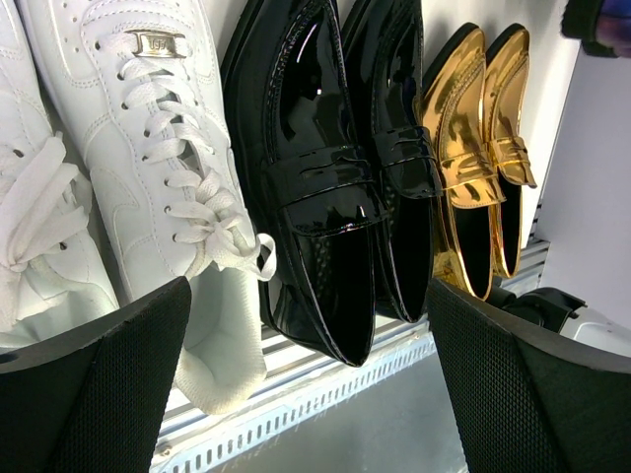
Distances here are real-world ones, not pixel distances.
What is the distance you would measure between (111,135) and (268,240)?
0.110 meters

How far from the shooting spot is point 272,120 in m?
0.256

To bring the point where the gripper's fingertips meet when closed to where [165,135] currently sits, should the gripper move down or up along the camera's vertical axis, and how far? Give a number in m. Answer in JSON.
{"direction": "up", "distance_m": 0.066}

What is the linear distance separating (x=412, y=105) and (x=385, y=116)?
0.100 ft

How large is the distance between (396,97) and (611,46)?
0.275 meters

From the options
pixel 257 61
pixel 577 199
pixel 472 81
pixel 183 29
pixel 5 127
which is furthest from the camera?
pixel 577 199

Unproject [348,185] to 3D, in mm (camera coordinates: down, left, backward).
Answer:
(-36, -22, -265)

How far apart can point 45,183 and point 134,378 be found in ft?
0.299

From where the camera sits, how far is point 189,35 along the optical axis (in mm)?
193

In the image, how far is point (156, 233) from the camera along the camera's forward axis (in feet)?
0.585

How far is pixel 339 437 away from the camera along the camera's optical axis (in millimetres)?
506

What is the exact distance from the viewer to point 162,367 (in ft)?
0.383

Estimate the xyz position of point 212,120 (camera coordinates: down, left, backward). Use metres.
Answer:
(-0.066, 0.059, -0.217)

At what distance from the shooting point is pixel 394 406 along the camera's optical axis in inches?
22.78

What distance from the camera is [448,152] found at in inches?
15.41

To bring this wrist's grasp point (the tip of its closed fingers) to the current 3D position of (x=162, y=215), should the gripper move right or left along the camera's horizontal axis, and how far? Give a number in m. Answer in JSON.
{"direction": "left", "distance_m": 0.068}

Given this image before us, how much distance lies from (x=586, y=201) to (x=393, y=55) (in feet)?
2.077

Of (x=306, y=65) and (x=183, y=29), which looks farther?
(x=306, y=65)

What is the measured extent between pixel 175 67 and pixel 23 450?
0.563 feet

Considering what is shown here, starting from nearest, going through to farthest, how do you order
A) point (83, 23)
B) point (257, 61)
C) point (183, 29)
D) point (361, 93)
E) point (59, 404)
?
1. point (59, 404)
2. point (83, 23)
3. point (183, 29)
4. point (257, 61)
5. point (361, 93)

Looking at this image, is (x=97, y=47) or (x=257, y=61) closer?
(x=97, y=47)

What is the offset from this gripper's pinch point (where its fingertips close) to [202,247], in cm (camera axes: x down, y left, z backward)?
(-1.4, 4.8, -2.7)

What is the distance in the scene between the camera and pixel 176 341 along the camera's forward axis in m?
0.130

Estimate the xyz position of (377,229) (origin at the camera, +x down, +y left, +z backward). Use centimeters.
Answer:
(-0.8, -4.8, -30.7)

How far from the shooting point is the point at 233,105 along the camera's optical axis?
262mm

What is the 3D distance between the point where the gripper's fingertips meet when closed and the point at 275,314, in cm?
17.8

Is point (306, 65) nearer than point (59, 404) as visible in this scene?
No
